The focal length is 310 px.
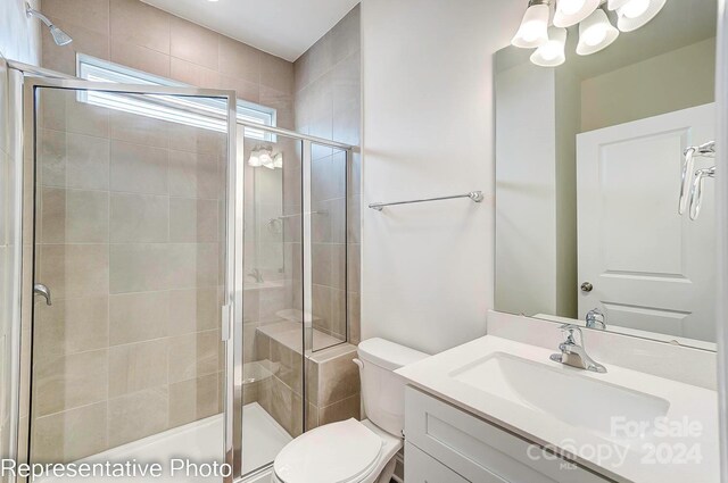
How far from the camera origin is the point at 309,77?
90.7 inches

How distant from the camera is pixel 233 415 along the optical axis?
1.52 metres

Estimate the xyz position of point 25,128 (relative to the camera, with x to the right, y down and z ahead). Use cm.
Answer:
(-135, -45, 124)

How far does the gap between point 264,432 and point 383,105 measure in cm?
197

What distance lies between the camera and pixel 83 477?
1.50 m

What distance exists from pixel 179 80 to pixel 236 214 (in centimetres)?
107

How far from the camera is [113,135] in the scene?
1570 millimetres

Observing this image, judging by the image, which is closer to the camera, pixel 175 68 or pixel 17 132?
pixel 17 132

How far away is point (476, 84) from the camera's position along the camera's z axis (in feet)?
4.33

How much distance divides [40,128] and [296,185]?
111 centimetres

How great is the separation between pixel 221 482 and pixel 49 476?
30.0 inches

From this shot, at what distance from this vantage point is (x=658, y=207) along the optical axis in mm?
901

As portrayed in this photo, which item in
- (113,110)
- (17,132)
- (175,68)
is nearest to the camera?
(17,132)

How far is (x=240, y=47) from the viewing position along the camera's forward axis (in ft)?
7.22

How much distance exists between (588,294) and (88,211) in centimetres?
219

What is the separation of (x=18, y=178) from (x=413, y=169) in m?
1.65

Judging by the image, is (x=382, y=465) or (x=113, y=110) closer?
(x=382, y=465)

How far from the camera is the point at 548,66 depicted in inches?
44.2

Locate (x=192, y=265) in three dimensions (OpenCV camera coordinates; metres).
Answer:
(-0.93, 0.13, 1.70)

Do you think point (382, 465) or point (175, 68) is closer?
point (382, 465)

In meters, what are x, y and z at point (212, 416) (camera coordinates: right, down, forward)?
(-0.79, 0.91, 1.62)

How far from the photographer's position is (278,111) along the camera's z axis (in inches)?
95.3

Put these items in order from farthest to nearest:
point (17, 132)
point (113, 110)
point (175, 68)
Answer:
point (175, 68) > point (113, 110) > point (17, 132)
